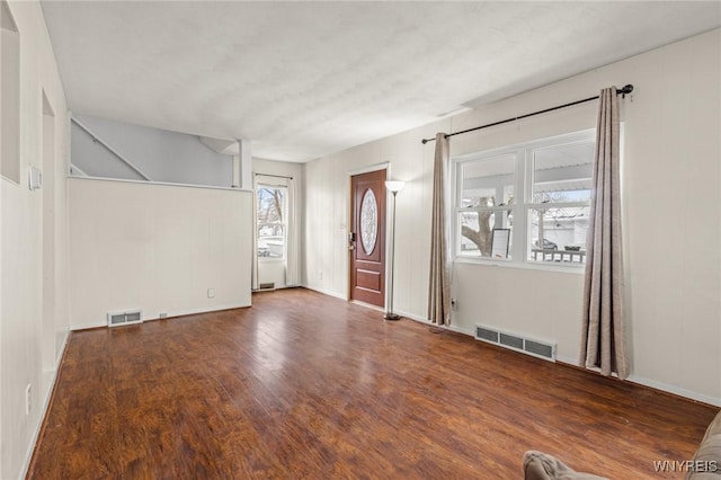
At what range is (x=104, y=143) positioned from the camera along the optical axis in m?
5.10

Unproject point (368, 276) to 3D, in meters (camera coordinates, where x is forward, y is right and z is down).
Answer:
(5.90, 0.14, 0.59)

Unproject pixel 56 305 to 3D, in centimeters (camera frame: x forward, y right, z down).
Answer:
(329, -273, 59)

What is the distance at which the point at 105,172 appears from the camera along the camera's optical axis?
5.17 metres

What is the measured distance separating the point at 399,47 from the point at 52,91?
9.25ft

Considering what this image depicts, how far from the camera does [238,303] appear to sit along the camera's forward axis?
18.7 feet

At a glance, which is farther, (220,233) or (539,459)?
(220,233)

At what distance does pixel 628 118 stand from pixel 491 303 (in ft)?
7.00

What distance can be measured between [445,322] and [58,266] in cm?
404

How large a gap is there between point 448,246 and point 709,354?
2.44 meters

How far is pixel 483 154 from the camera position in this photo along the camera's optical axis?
4145 mm

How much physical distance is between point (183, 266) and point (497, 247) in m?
4.20

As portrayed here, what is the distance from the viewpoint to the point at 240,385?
289 cm

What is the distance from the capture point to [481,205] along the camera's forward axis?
4.23 m

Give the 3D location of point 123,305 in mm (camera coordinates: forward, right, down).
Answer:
(4707, -3053, 848)

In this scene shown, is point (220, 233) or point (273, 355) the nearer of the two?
point (273, 355)

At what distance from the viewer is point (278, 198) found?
7.45m

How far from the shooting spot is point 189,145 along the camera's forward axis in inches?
236

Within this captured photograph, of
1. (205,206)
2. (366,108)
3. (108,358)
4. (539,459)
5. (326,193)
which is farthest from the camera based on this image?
(326,193)

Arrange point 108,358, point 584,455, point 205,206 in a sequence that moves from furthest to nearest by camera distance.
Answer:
point 205,206 > point 108,358 > point 584,455

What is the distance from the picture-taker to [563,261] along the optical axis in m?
3.47

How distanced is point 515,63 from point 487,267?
6.81 feet

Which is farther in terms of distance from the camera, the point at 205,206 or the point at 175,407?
the point at 205,206
